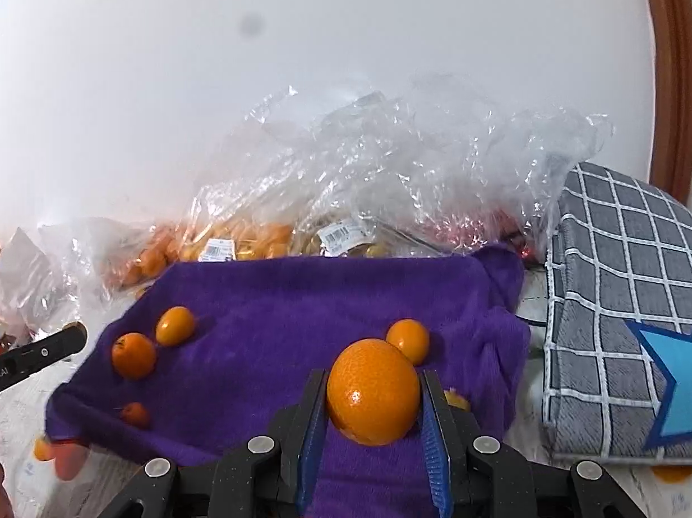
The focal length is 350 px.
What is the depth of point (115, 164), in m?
0.442
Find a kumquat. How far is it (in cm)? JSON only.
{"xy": [409, 340], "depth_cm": 23.0}
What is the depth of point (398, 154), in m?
0.350
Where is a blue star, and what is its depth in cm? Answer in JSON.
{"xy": [669, 336], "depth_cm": 19.2}
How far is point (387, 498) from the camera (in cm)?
13.5
